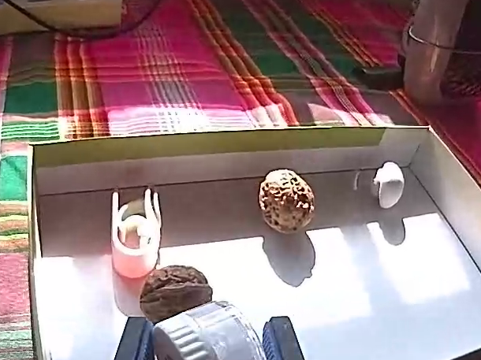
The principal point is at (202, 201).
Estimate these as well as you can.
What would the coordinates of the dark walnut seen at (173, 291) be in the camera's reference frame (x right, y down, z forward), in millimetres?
(-13, 32, 191)
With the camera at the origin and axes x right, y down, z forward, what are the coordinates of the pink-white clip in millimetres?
(-32, 6, 222)
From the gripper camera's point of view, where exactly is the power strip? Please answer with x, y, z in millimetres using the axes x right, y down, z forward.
(-105, -173, 372)
